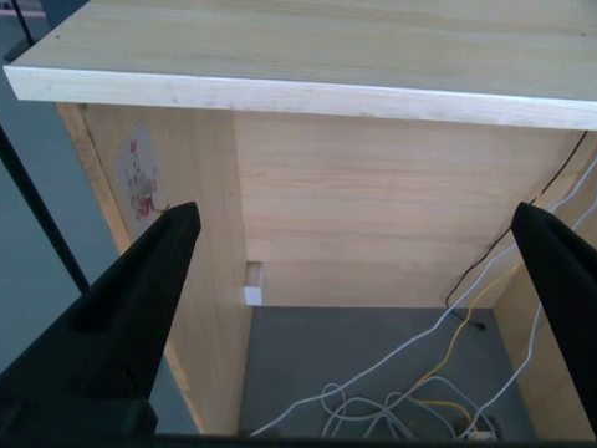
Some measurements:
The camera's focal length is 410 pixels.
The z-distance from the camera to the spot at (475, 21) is 29cm.
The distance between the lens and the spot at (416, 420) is 99cm.
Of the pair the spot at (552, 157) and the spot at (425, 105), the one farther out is the spot at (552, 157).
